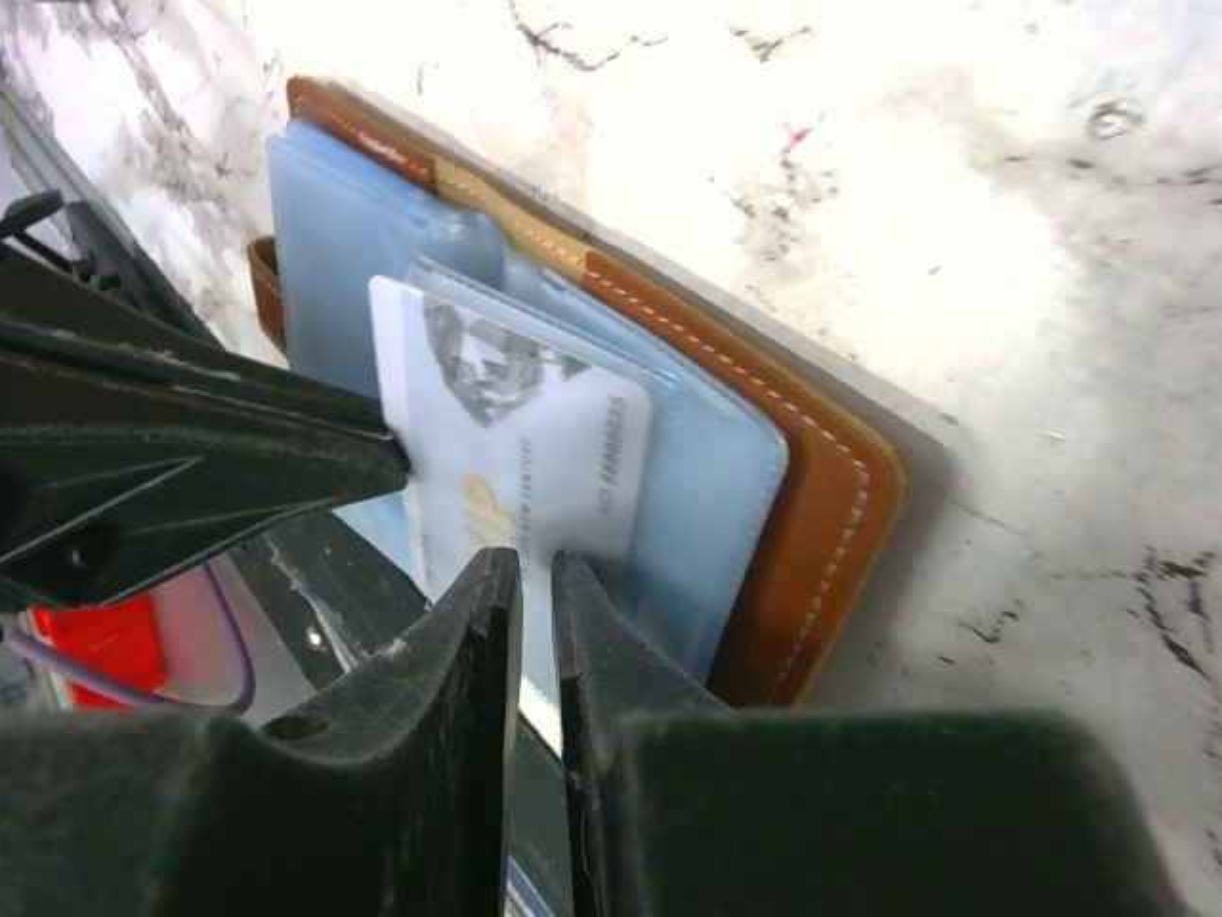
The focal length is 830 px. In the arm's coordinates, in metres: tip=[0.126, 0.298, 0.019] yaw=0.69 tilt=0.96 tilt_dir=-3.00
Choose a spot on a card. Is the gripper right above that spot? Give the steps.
Card: pixel (516, 449)
Going straight down, the gripper lands at: (545, 564)
Gap right in the image: about -0.004 m
Gap up in the image: about 0.022 m
Image right, in the arm's axes = (cos(yaw), sin(yaw)) = (cos(0.69), sin(0.69)) = (0.771, 0.637)
Image up, in the arm's axes = (-sin(yaw), cos(yaw)) = (-0.637, 0.771)
Move = gap right * image right + gap up * image up = -0.004 * (0.771, 0.637) + 0.022 * (-0.637, 0.771) = (-0.017, 0.014) m
Goal = tip + move = (0.126, 0.298) + (-0.017, 0.014) = (0.109, 0.312) m
Distance to move = sqrt((-0.017)^2 + 0.014^2) = 0.022 m
Lined up (within 0.02 m)? 0.022 >= 0.02, so no
